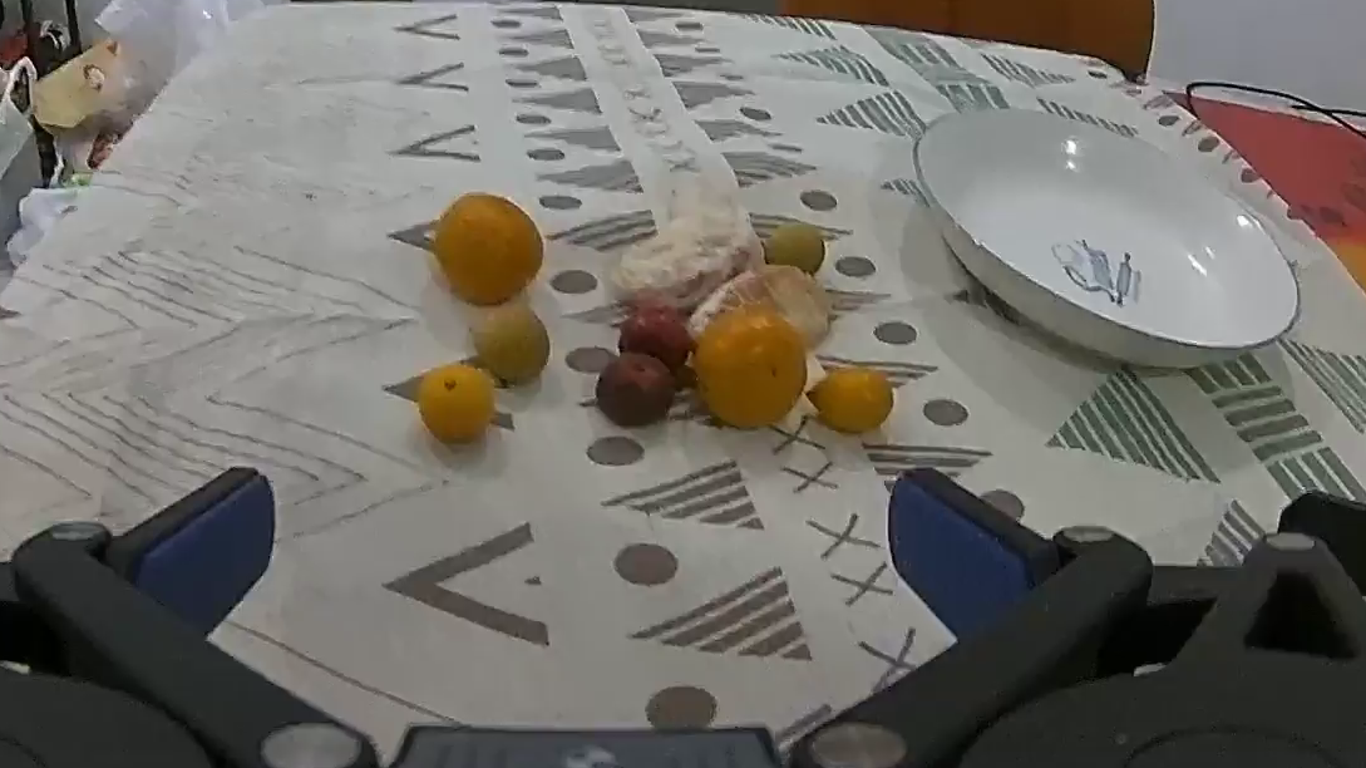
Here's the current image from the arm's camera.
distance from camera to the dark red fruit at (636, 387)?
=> 31cm
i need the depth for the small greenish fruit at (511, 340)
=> 32cm
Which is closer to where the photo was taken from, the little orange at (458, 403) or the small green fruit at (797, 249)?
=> the little orange
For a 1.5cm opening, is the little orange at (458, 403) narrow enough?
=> no
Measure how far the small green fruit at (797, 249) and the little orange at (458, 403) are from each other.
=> 16cm
